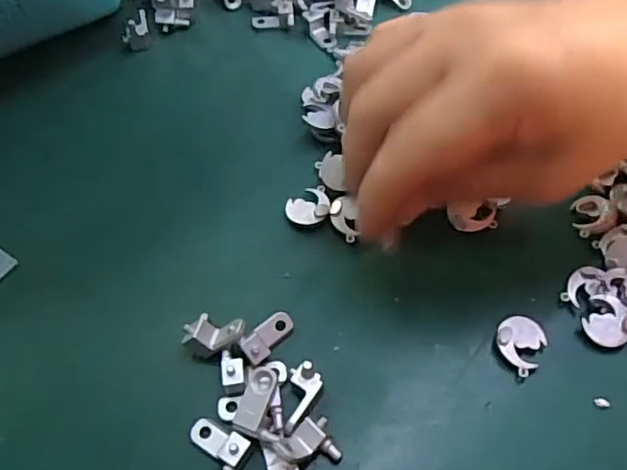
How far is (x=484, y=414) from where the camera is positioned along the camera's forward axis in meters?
0.221

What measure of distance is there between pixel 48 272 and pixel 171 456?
0.095 meters

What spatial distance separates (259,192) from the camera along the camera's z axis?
27.4 centimetres

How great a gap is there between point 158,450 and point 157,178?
12.1 centimetres

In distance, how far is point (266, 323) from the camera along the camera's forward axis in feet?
0.771

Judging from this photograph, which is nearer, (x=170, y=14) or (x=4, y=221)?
(x=4, y=221)

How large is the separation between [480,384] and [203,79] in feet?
0.669

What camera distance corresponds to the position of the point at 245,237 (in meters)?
0.262

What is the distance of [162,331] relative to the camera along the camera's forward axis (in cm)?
23.7

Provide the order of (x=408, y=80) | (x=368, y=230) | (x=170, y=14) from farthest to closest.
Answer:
(x=170, y=14) > (x=368, y=230) > (x=408, y=80)

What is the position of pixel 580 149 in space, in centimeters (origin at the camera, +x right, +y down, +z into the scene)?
(8.5, -2.7, 18.7)

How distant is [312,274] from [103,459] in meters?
0.103

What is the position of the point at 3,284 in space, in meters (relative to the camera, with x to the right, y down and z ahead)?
(-0.126, 0.020, 0.250)

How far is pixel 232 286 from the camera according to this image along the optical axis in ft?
0.812

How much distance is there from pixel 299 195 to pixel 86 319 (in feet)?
0.335

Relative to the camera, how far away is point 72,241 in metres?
0.261

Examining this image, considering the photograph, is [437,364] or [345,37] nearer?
[437,364]

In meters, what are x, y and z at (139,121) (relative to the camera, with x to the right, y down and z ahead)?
(-0.084, -0.055, 0.296)

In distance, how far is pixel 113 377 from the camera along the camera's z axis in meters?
0.228

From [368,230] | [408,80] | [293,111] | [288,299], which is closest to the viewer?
[408,80]

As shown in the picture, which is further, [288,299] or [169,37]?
[169,37]

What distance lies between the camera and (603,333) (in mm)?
228

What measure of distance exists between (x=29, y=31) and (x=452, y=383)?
0.267 meters
